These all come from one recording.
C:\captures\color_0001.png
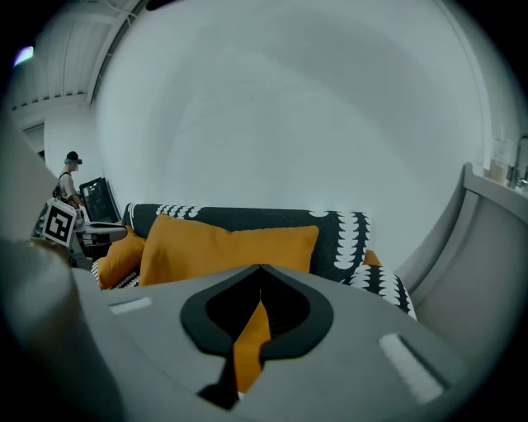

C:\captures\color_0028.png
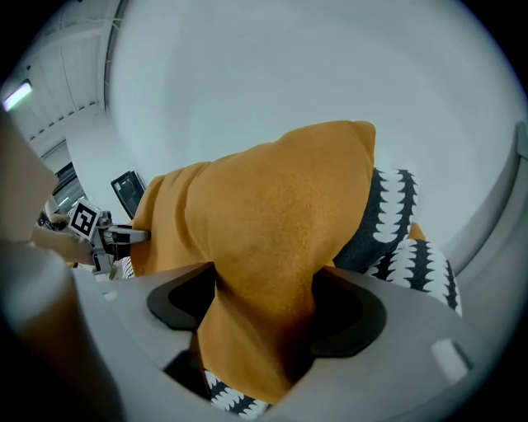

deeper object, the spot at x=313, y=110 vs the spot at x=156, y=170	The spot at x=156, y=170
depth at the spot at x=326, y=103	209 millimeters
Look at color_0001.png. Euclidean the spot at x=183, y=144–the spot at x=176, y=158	68 millimeters
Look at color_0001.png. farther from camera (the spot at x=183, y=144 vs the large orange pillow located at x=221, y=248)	The spot at x=183, y=144
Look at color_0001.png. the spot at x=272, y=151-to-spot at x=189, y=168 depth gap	108 millimeters
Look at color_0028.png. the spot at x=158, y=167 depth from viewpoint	734 millimeters
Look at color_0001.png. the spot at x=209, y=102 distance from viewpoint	286 millimeters
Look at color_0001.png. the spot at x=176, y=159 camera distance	409 millimeters
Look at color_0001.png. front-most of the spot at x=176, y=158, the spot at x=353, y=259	The spot at x=353, y=259
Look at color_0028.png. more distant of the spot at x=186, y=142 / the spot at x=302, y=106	The spot at x=186, y=142
